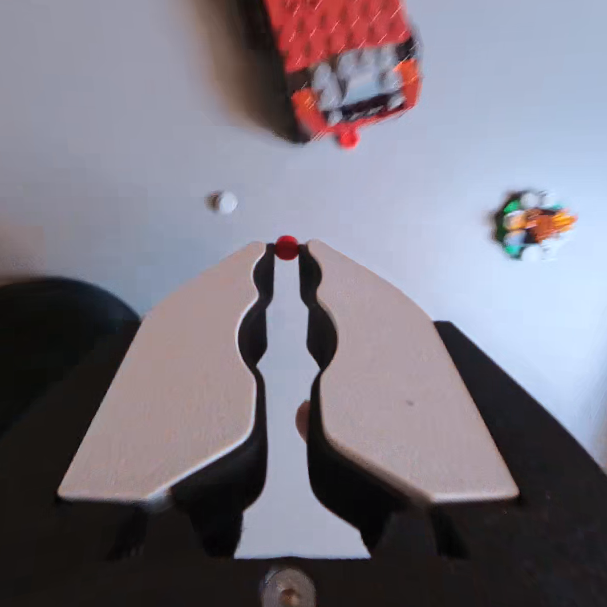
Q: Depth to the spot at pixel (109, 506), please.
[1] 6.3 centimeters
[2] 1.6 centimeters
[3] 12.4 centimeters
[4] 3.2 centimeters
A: 1
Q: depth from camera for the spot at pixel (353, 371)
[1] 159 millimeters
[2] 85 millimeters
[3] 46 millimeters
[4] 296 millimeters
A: 2
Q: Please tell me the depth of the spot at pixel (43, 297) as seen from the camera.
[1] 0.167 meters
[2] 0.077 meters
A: 1
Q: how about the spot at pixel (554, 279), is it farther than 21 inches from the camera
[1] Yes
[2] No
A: 2
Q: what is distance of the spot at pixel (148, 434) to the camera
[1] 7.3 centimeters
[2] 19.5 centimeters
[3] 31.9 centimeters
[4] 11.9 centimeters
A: 1
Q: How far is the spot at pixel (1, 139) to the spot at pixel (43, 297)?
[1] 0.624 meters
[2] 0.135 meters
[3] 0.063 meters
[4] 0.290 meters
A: 3
